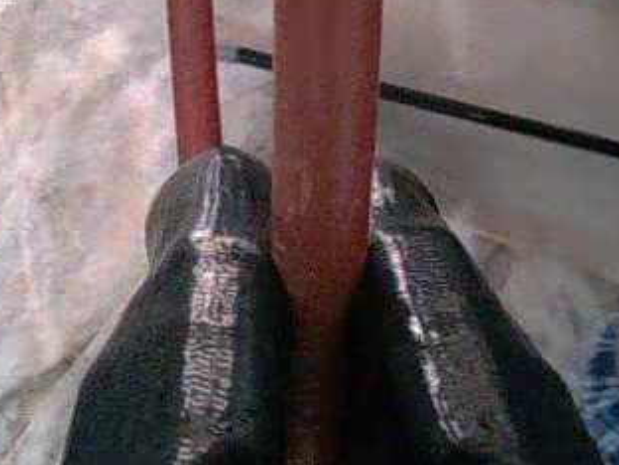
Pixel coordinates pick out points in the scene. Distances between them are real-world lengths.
pixel (x=26, y=88) ↔ pixel (x=407, y=211) distance: 0.82 metres
camera proximity pixel (x=48, y=348) vs pixel (x=407, y=211): pixel (x=407, y=211)
less depth (pixel (x=106, y=356) vs pixel (x=120, y=90)): pixel (x=106, y=356)
pixel (x=26, y=88) z-depth: 0.82 metres
distance from camera to pixel (x=413, y=332): 0.07 metres
pixel (x=411, y=221) camera range: 0.07 metres
